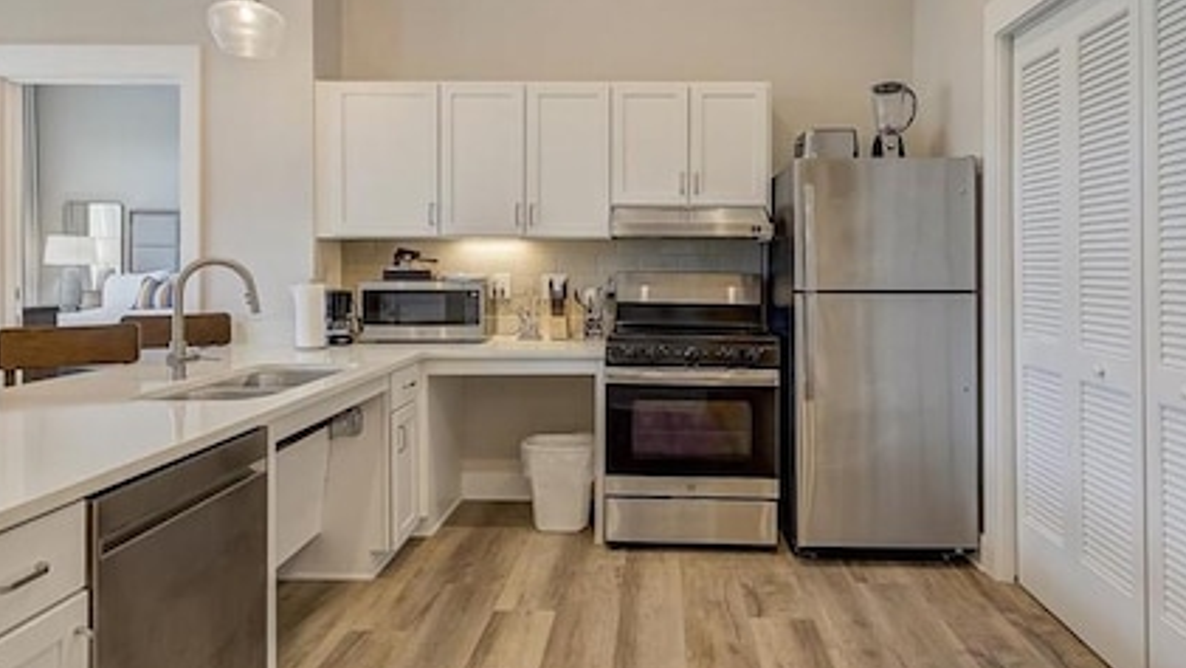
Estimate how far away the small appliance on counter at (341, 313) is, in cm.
376.5
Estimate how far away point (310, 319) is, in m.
3.410
